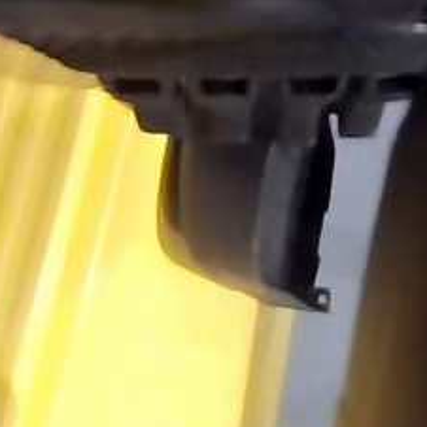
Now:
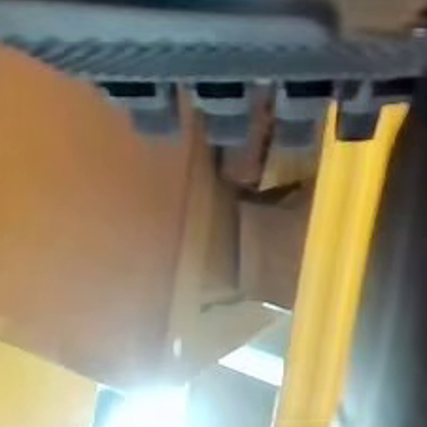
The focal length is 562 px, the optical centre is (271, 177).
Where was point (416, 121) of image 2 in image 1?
on the gripper
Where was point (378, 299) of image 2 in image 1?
on the gripper
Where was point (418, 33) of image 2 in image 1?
on the gripper
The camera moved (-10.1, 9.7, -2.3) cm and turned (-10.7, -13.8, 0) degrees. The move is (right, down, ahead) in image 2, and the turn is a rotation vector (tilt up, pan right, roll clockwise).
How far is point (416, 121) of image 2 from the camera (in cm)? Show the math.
Match in image 1: it moves with the camera, so can't triangulate
Depth by eye ~ 6.4 cm
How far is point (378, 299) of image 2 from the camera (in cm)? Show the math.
Match in image 1: it moves with the camera, so can't triangulate
Depth by eye ~ 6.8 cm
